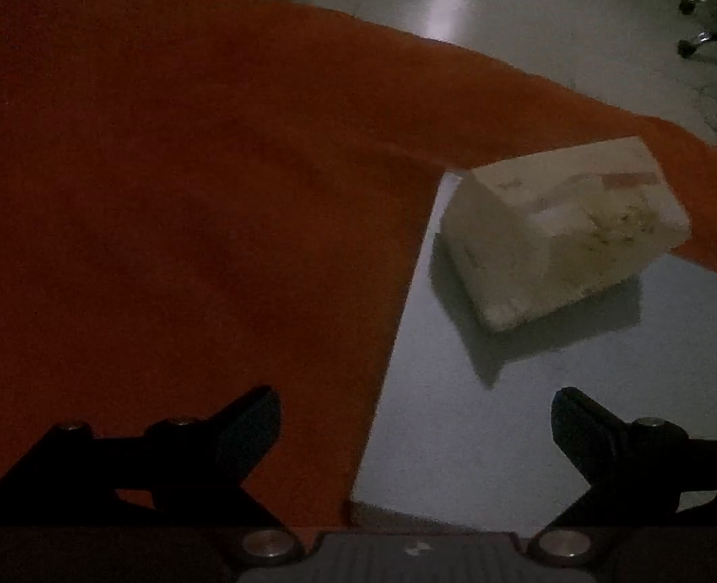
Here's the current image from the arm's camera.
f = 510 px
- How much distance separates the camera from the spot at 122,366, in metres?
- 0.314 m
- How far back from the lens is the spot at 351,96, in metres?
- 0.426 m
- Which has the larger depth value, the spot at 359,418 or the spot at 423,513?
- the spot at 359,418
- What's the distance to the spot at 659,366 from the camera position, in metres?
- 0.315 m
- Please tell me the depth of the spot at 35,333 as seen from the camera. Measure in metres.
- 0.310 m
- If I'm looking through this camera, how far away is the spot at 10,251, in metres?
- 0.325 m
